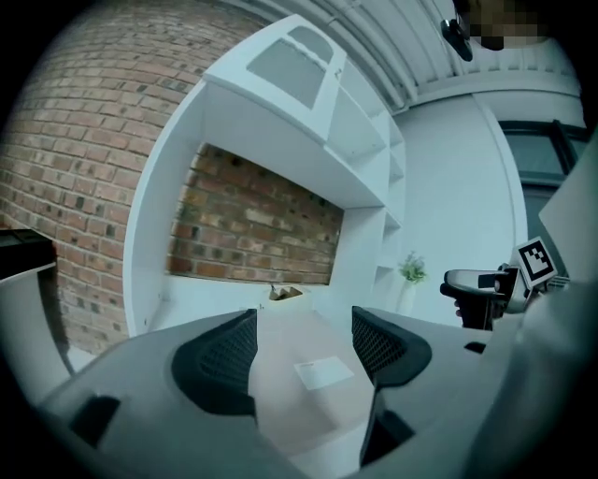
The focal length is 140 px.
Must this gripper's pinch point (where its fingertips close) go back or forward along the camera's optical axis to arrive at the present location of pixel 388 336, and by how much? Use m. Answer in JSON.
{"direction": "back", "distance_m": 0.058}

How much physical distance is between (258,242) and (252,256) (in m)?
0.061

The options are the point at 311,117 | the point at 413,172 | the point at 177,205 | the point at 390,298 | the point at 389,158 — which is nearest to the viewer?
the point at 311,117

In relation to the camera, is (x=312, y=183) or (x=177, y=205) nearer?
(x=177, y=205)

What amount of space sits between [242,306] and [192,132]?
20.58 inches

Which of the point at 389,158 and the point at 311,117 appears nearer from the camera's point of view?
the point at 311,117

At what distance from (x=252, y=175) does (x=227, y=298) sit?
0.466 meters

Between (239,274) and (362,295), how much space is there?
0.515 m

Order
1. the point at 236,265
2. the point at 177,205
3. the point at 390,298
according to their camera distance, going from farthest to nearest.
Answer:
the point at 390,298 → the point at 236,265 → the point at 177,205

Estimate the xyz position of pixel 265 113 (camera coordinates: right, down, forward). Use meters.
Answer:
(-0.079, -0.267, 0.237)

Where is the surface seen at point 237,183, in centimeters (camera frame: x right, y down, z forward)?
(-24.7, -21.2, 48.9)

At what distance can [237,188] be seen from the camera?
0.492 m

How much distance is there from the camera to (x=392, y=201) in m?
0.787

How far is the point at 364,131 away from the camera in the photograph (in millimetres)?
526

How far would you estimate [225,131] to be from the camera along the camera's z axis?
297mm

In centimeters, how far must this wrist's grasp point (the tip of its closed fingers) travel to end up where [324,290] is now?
63.0

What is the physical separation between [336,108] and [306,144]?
343 millimetres

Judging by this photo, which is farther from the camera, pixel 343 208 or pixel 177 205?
pixel 343 208

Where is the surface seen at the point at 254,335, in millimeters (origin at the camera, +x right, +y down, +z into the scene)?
(-34, 67, 85)

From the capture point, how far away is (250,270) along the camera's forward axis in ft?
1.803

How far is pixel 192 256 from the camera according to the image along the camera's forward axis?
0.418 metres

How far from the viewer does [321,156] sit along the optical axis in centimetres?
35.6

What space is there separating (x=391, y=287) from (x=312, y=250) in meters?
0.496

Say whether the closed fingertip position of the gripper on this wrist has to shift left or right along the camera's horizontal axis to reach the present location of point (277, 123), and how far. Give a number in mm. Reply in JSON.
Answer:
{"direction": "left", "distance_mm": 64}

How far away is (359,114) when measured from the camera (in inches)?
17.57

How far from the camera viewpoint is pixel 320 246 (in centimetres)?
76.1

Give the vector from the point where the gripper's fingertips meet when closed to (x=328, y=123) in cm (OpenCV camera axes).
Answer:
(5.6, -34.8, 18.9)
